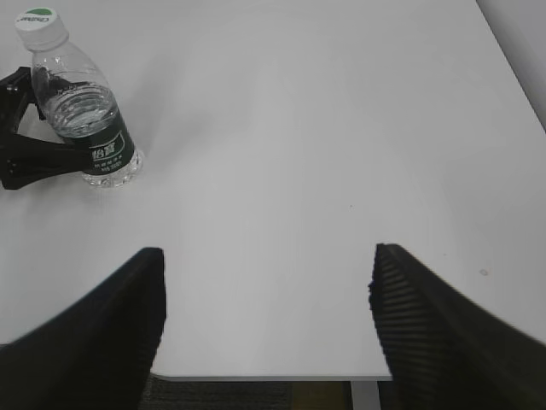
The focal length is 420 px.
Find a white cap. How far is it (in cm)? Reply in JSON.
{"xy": [43, 32], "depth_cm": 30.7}
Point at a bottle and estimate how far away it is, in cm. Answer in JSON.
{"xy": [77, 102], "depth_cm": 35.2}
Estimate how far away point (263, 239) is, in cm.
38.8
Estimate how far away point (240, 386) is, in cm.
97.0
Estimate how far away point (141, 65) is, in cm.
54.4
